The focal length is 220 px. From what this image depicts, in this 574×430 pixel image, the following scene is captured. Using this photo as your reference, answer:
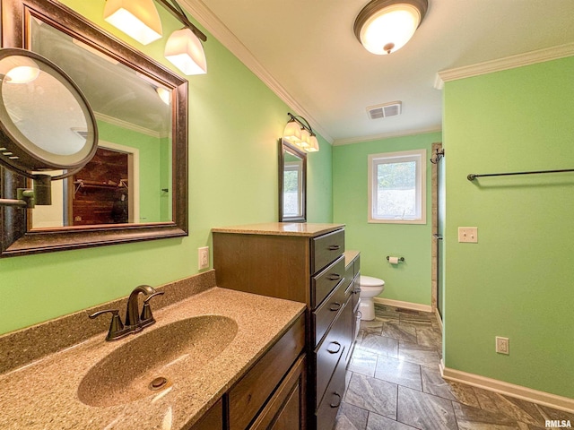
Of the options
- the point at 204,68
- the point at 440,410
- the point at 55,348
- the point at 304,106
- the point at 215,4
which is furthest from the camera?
the point at 304,106

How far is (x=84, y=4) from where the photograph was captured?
0.78 metres

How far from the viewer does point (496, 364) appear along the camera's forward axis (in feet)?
5.40

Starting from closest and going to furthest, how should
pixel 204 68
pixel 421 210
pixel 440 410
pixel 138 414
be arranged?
pixel 138 414
pixel 204 68
pixel 440 410
pixel 421 210

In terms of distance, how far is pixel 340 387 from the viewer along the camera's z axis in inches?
57.4

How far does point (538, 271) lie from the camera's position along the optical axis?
1.54 m

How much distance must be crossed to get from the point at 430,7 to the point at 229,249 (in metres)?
1.67

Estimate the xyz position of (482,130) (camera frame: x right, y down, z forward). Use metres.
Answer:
(1.45, -0.63, 1.66)

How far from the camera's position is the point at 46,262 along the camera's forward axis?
69 centimetres

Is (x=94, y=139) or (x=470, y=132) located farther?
(x=470, y=132)

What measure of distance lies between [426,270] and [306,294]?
260 centimetres

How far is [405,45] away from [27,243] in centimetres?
210

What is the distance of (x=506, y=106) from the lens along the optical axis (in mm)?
1600

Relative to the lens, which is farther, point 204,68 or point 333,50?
point 333,50

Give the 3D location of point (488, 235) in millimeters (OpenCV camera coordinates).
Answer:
(1493, 150, 1653)

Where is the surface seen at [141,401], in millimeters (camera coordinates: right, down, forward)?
(-317, 406, 484)

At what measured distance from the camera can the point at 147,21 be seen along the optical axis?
2.54ft

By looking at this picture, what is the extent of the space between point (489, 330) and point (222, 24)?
273cm

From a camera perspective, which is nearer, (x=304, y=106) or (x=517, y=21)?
(x=517, y=21)

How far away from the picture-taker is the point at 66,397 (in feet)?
1.67

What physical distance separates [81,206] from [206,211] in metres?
0.55

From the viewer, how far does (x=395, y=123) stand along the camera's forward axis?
2.74 metres

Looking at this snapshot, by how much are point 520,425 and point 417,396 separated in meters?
0.55
